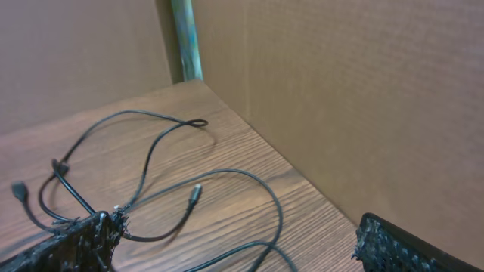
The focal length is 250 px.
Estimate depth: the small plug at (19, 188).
0.369 metres
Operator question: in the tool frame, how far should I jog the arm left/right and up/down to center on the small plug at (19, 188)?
0.337 metres left, then 0.156 metres down
